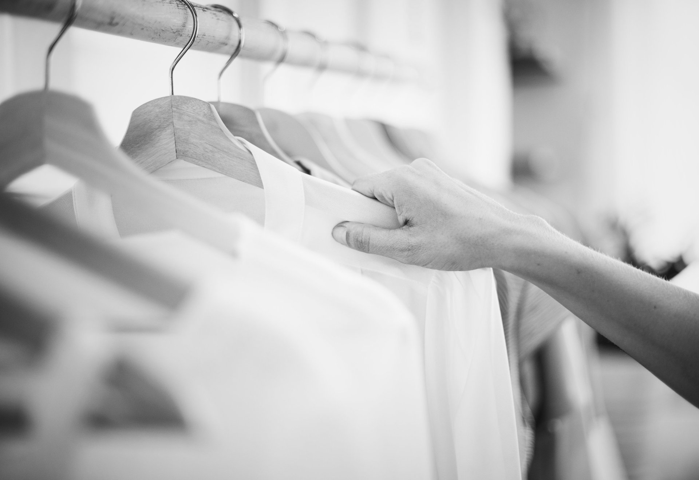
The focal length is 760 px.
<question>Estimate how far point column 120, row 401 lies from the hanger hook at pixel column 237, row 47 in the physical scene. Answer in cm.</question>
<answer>36.4 centimetres.</answer>
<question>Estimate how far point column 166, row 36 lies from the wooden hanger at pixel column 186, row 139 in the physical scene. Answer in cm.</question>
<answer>8.8 centimetres.</answer>
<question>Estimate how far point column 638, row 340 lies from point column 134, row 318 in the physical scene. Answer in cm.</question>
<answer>41.2 centimetres.</answer>
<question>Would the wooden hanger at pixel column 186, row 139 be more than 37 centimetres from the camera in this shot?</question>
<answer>Yes.</answer>
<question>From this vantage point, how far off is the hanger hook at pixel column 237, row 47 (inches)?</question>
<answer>27.6 inches.</answer>
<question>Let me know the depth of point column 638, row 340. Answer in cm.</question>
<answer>63.5 centimetres.</answer>
